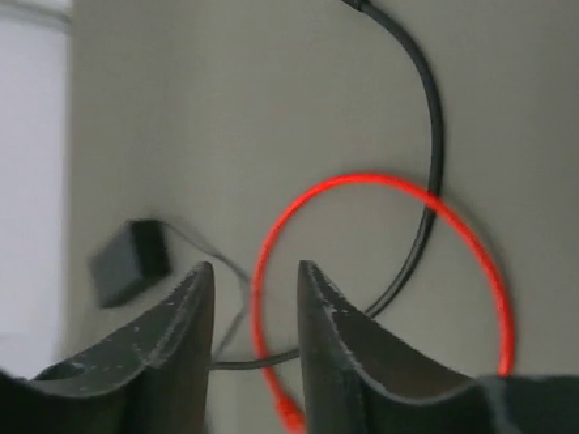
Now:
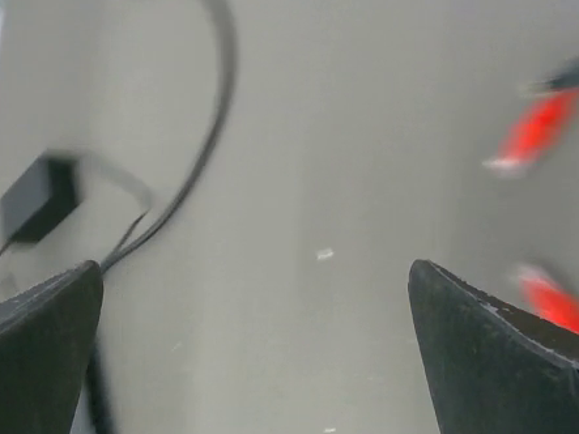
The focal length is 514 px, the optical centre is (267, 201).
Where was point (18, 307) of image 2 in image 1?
on the gripper
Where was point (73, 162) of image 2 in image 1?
[161, 223]
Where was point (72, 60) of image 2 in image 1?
[148, 108]
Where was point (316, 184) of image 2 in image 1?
[454, 331]
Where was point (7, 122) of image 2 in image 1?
[87, 163]
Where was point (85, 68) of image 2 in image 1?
[163, 120]
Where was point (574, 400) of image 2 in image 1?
on the gripper
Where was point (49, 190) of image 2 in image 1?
[139, 269]
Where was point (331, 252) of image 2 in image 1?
hidden
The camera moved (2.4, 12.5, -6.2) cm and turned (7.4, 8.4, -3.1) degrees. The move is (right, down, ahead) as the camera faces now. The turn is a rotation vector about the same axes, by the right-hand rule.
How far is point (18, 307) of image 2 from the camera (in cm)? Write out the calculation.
Match in image 1: it moves with the camera, so can't triangulate
Estimated depth: about 10.2 cm
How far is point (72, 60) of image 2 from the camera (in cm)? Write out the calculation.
Match in image 1: (148, 108)
Lens distortion: small
Corrected for the turn = (148, 108) rotated by (-7.4, -8.4, 3.1) degrees = (71, 164)
Parallax in y = 164 - 60 = 104 px
Pixels from centre = 164 - 201 = -37 px
Depth = (focal length * move down - pixels from centre * move ahead) / parallax = (514 * 12.5 - (-37) * (-6.2)) / 104 = (6425 - 229.4) / 104 = 6195.6 / 104 = 59.6 cm
